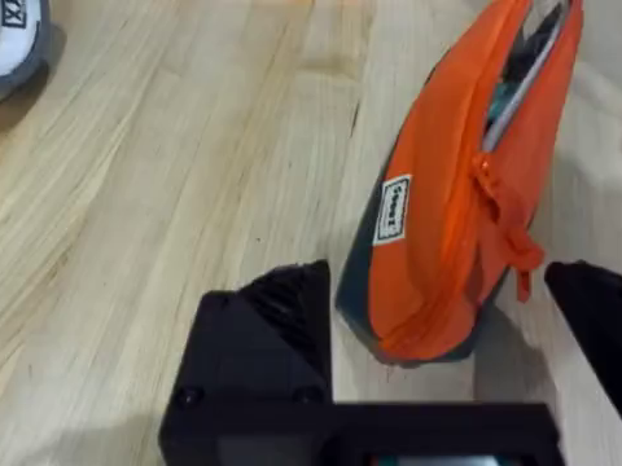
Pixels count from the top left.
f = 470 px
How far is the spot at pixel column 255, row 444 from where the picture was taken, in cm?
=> Estimated at 9.4 cm.
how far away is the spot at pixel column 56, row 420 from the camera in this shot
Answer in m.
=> The depth is 0.225 m.
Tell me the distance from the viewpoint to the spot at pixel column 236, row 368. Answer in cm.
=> Roughly 11.1 cm.
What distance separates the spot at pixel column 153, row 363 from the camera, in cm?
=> Somewhere near 23.9 cm.
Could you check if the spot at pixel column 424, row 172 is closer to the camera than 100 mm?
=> No
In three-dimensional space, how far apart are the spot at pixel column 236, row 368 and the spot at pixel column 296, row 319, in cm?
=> Best guess: 2.4 cm.
